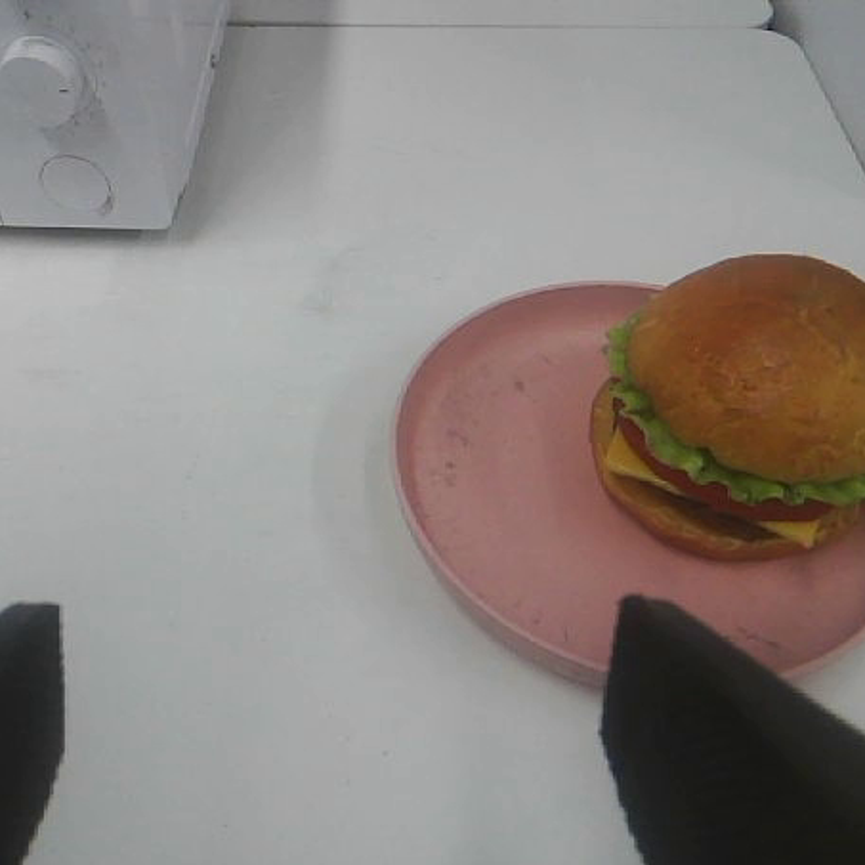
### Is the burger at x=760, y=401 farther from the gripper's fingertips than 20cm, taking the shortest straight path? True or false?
True

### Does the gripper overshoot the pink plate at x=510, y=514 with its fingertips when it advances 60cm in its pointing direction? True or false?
True

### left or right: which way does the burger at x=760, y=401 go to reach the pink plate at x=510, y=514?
left

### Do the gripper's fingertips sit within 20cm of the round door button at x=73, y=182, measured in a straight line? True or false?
False

